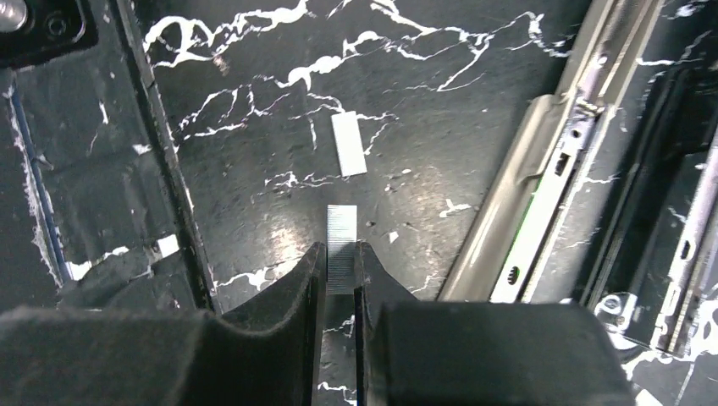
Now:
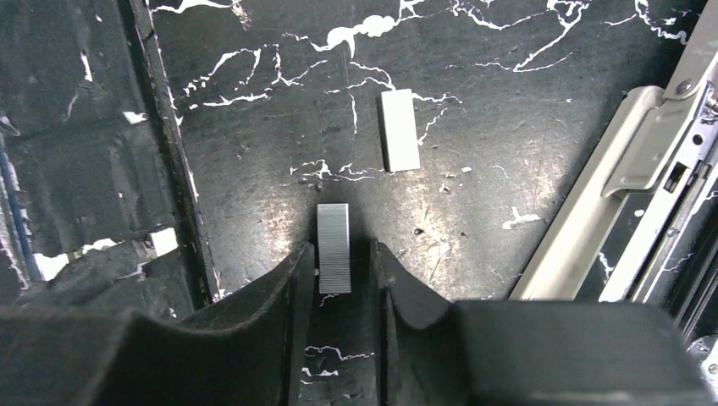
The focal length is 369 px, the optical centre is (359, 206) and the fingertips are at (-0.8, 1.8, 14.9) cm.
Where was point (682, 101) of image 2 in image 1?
[561, 105]
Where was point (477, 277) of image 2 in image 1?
[421, 258]
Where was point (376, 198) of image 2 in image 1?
[334, 199]
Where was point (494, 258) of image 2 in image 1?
[434, 242]
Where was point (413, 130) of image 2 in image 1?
[359, 143]
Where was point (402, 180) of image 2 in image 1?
[354, 183]
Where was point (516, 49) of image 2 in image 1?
[439, 73]
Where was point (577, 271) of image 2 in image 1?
[501, 246]
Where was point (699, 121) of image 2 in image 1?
[574, 119]
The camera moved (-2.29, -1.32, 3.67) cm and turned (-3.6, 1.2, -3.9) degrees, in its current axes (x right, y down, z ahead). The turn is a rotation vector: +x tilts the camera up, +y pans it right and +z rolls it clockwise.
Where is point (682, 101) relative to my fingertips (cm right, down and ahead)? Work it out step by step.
In image 1: (561, 105)
Lens distortion: small
Without the rotation = (561, 105) rotated by (3.6, -1.2, 3.9) degrees = (562, 95)
Disparity in x = 562 - 682 = -120 px
Pixels from centre = 562 - 359 = 203 px
Depth = (focal length · move right - pixels from centre · move ahead) / disparity = (369 · (-2.29) - 203 · 3.67) / (-120) = (-845.01 - 745.01) / (-120) = -1590.02 / (-120) = 13.3 cm
Right of the camera ≈ 11.8 cm
Down from the camera ≈ -3.8 cm
From the fingertips = (right, down, depth) - fingertips = (11.8, -3.8, 13.3) - (-0.8, 1.8, 14.9) = (12.6, -5.6, -1.6) cm
Would the fingertips close on that exact spot? no
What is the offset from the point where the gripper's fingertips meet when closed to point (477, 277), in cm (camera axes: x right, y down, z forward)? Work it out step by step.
In image 1: (421, 258)
Lens distortion: small
Without the rotation = (421, 258) rotated by (3.6, -1.2, 3.9) degrees = (410, 238)
Disparity in x = 410 - 477 = -67 px
Pixels from centre = 410 - 359 = 51 px
Depth = (focal length · move right - pixels from centre · move ahead) / disparity = (369 · (-2.29) - 51 · 3.67) / (-67) = (-845.01 - 187.17) / (-67) = -1032.18 / (-67) = 15.4 cm
Right of the camera = (x - centre x) · depth / focal length = (477 - 359) · 15.4 / 369 = 4.9 cm
Down from the camera = (y - centre y) · depth / focal length = (277 - 206) · 15.4 / 369 = 3.0 cm
From the fingertips = (right, down, depth) - fingertips = (4.9, 3.0, 15.4) - (-0.8, 1.8, 14.9) = (5.7, 1.2, 0.5) cm
Would the fingertips close on that exact spot? no
